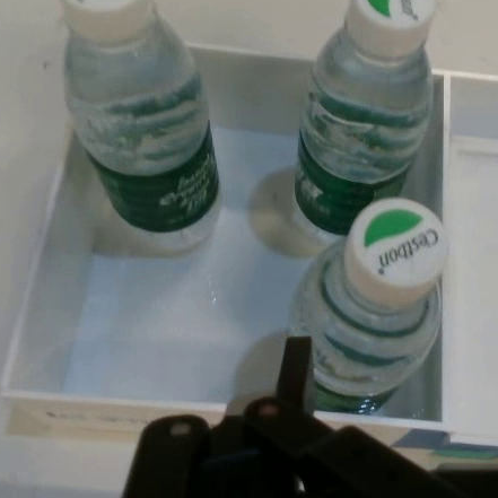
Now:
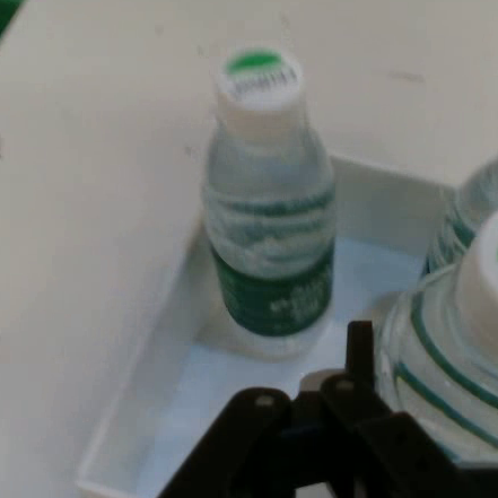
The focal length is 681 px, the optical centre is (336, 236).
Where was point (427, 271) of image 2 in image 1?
[302, 146]
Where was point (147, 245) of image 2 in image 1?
[21, 168]
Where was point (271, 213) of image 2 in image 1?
[142, 112]
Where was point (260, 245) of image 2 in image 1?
[137, 144]
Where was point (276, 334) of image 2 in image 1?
[172, 228]
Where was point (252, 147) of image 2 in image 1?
[107, 48]
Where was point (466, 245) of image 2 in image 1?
[330, 112]
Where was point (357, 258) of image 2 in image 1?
[236, 145]
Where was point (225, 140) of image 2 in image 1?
[78, 45]
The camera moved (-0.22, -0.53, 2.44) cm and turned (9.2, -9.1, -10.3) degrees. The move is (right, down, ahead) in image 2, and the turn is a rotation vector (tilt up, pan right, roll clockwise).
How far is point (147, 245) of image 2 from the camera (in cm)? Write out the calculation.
Same point in image 1: (21, 168)
Lens distortion: small
Corrected for the turn = (21, 168) rotated by (-9.2, 9.1, 10.3) degrees = (152, 236)
Parallax in y = 236 - 245 = -9 px, too small to triangulate
Depth by eye ~ 42.4 cm
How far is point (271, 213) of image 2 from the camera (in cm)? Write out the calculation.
Same point in image 1: (142, 112)
Lens distortion: small
Corrected for the turn = (142, 112) rotated by (-9.2, 9.1, 10.3) degrees = (271, 203)
Parallax in y = 203 - 213 = -10 px
Pixels from centre = 203 - 236 = -33 px
Depth = (focal length * move down - pixels from centre * move ahead) / parallax = (681 * (-0.53) - (-33) * 2.44) / (-10) = (-360.93 - (-80.52)) / (-10) = -280.41 / (-10) = 28.0 cm
